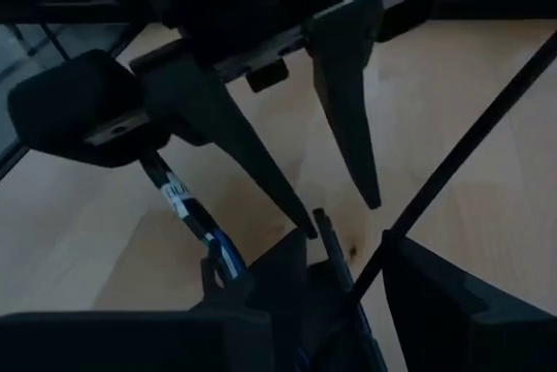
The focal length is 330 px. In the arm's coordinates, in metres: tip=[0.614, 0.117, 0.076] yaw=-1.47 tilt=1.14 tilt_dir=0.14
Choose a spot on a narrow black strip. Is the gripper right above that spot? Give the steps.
Narrow black strip: pixel (335, 254)
Going straight down, the gripper lands at: (346, 305)
Offset right in the image: about -0.003 m
Offset up in the image: about 0.022 m
Image right, in the arm's axes = (cos(yaw), sin(yaw)) = (cos(-1.47), sin(-1.47)) = (0.101, -0.995)
Image up, in the arm's axes = (-sin(yaw), cos(yaw)) = (0.995, 0.101)
Move = offset right * image right + offset up * image up = -0.003 * (0.101, -0.995) + 0.022 * (0.995, 0.101) = (0.022, 0.005) m
Target = tip + move = (0.614, 0.117) + (0.022, 0.005) = (0.636, 0.122) m
Length of the move = sqrt(0.022^2 + 0.005^2) = 0.023 m
Lined up (within 0.02 m)? 0.023 >= 0.02, so no
